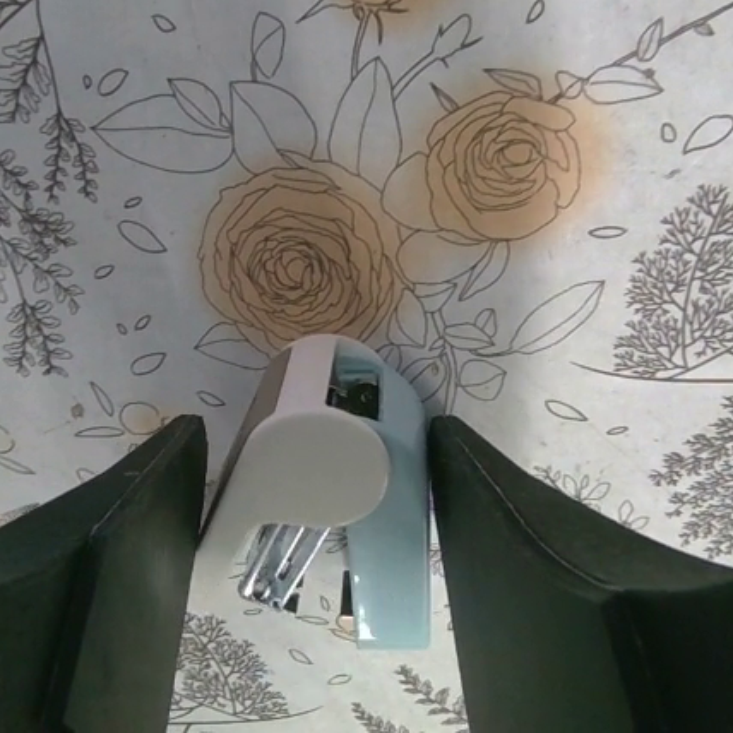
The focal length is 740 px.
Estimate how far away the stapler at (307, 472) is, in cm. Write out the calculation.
True size ≈ 3.9 cm
Edges: (235, 441), (428, 525)
Size in pixels = √((428 − 235)² + (525 − 441)²) = 210 px
Depth = focal length × true size ÷ size in pixels = 740 × 3.9 ÷ 210 = 13.7 cm
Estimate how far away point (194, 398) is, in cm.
15.6
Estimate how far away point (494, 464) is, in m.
0.111
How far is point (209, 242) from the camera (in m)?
0.140
